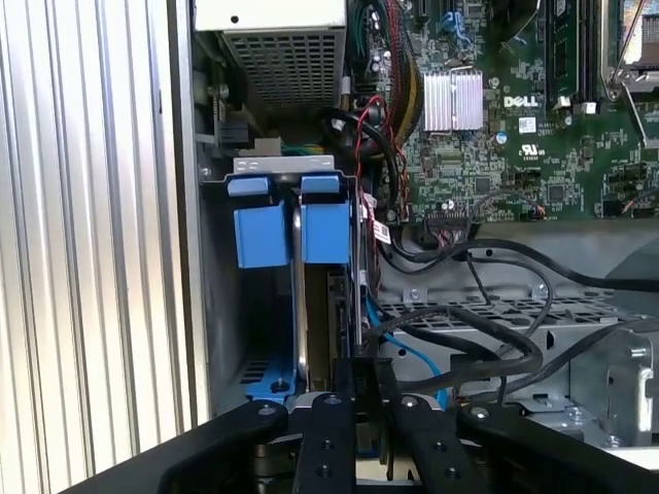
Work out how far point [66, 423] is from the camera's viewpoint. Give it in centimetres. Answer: 33.9
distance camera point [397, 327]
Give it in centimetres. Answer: 22.8
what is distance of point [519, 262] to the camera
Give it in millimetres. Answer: 328
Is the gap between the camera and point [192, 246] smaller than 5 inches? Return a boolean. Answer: False
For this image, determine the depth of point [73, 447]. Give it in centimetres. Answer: 33.9
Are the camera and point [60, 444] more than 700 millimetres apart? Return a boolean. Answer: False
